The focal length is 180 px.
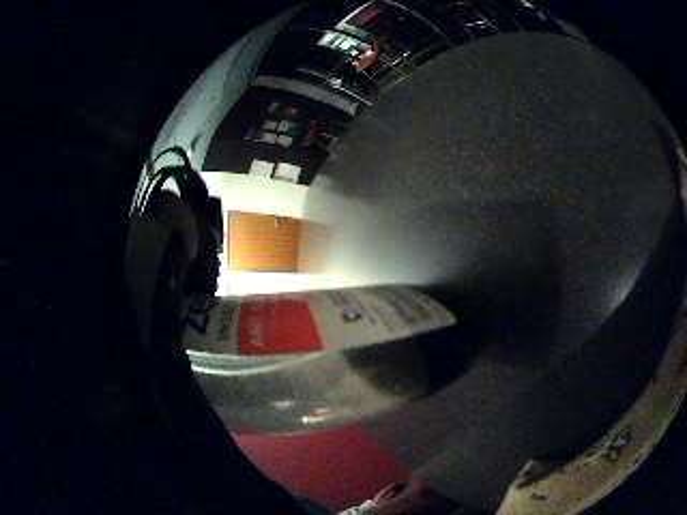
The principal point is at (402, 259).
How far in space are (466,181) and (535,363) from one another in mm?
123

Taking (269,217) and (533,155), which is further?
(269,217)

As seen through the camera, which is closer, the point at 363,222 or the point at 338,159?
the point at 363,222

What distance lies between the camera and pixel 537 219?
76 millimetres

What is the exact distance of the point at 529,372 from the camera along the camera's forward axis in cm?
6.7

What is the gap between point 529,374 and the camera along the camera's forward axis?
6.6 centimetres

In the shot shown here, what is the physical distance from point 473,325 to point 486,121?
145 millimetres

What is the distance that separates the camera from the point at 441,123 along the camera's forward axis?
0.412ft

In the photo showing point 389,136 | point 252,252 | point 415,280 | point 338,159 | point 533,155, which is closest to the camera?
point 533,155

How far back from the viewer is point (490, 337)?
0.090 metres

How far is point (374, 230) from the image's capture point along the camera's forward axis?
176 millimetres

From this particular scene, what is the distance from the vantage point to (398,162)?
0.163 meters

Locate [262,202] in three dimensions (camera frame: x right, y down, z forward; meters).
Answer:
(-1.215, -0.495, 1.156)

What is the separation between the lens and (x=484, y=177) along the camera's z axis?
100 mm

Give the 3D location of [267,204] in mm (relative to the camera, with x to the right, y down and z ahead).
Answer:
(-1189, -481, 1193)

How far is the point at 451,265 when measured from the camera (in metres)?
0.114

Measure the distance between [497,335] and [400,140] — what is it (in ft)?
0.655

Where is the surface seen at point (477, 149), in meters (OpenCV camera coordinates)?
(0.054, -0.079, 0.102)

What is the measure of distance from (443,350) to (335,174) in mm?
310

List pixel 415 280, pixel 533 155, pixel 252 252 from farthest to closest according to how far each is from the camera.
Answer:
pixel 252 252 → pixel 415 280 → pixel 533 155

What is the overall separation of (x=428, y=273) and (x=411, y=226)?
4.2cm

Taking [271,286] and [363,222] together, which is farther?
[271,286]

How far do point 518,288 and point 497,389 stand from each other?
0.204 feet
